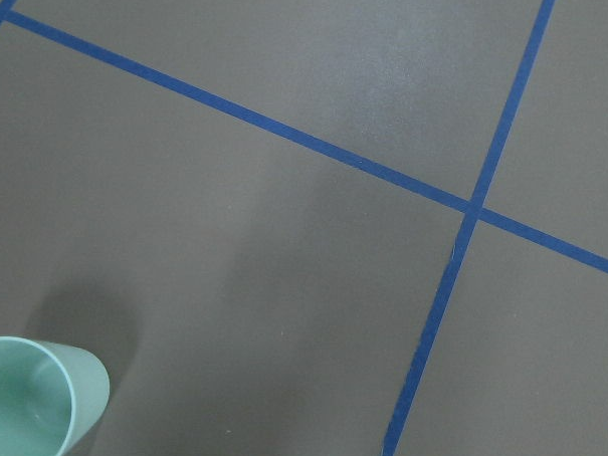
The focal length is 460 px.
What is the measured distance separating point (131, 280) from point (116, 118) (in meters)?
0.126

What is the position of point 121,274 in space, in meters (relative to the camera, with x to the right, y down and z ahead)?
(-0.131, 0.034, 0.331)

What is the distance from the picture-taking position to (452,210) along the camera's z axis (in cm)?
35.7

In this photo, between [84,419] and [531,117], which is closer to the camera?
[84,419]

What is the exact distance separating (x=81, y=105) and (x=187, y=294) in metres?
0.169

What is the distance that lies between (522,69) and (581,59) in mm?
53

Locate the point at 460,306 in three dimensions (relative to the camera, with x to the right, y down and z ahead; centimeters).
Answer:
(11.5, 5.8, 34.3)

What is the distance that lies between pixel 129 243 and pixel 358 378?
0.627 ft

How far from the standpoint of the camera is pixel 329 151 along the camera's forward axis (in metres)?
0.360

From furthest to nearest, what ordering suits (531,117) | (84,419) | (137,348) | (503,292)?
(531,117) > (503,292) > (137,348) > (84,419)

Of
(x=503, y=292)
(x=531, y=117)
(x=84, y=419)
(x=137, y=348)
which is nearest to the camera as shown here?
(x=84, y=419)

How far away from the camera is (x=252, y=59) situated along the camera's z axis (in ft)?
1.219

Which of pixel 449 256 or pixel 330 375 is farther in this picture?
pixel 449 256

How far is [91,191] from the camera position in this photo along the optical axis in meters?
0.342

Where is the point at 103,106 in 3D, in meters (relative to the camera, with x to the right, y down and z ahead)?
(-0.155, -0.094, 0.356)

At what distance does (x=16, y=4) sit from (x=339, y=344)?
370 millimetres

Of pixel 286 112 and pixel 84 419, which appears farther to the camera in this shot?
pixel 286 112

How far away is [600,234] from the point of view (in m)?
0.360

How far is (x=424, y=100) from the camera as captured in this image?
1.225 ft

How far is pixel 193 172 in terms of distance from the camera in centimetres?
35.0

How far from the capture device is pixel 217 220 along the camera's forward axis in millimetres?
344

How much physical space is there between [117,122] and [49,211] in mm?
83

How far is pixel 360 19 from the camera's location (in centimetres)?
38.5
